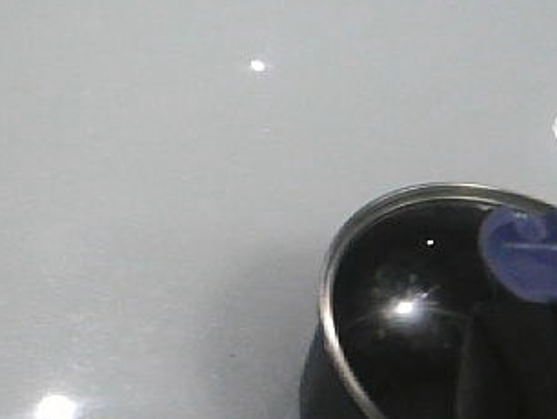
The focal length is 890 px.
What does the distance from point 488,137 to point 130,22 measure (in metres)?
0.280

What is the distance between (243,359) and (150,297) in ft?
0.208

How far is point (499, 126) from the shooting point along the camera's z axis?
65.5cm

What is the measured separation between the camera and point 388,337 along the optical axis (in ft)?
1.630

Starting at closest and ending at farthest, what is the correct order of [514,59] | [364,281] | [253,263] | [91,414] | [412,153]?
[91,414]
[364,281]
[253,263]
[412,153]
[514,59]

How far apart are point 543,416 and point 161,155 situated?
50.4cm

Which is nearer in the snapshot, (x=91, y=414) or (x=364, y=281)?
(x=91, y=414)

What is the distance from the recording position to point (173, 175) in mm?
571

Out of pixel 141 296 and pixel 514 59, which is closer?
pixel 141 296

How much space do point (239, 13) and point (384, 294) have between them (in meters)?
0.310

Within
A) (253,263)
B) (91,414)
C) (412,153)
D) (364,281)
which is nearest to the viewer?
(91,414)

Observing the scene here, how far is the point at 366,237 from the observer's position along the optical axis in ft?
1.483

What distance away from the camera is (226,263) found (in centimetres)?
52.9

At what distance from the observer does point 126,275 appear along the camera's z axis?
0.511 metres

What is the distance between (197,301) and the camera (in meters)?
0.506

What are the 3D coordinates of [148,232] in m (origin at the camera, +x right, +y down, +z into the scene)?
(-0.078, 0.014, 0.536)

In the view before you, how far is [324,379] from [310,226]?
0.528 ft

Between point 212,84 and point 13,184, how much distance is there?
0.168 metres

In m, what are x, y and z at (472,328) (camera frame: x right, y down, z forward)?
(0.023, 0.014, 0.110)

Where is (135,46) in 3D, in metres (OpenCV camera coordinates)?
(-0.107, -0.122, 0.658)

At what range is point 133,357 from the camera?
47.5 centimetres

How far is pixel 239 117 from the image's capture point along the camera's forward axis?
24.38 inches

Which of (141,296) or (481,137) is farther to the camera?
(481,137)
